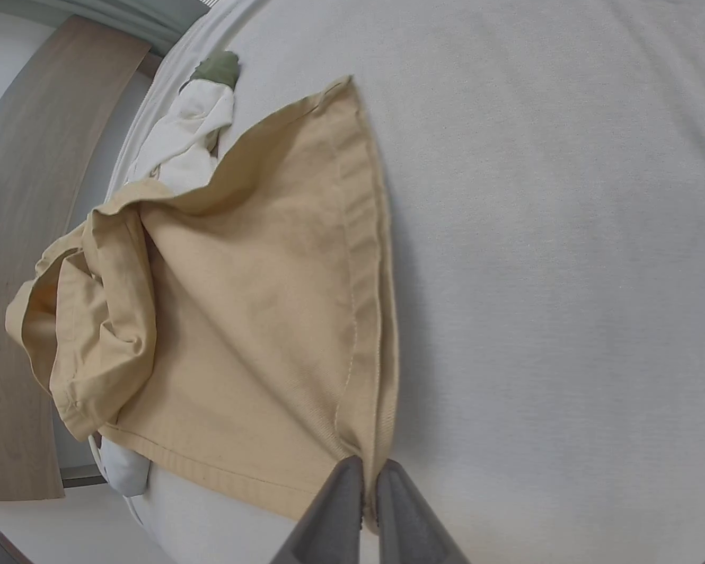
Query: Estimate the distance from the camera to the surface at (555, 426). No need to be exact. Tell me briefly.
Result: About 3 in from the camera.
Query: How far is the surface at (430, 161) from me, looking through this camera? No need to be exact. Tell me briefly.
Result: Estimated at 5 in.
Query: The surface at (262, 87) or the surface at (242, 461), farther from camera? Tell me briefly.
Result: I think the surface at (262, 87).
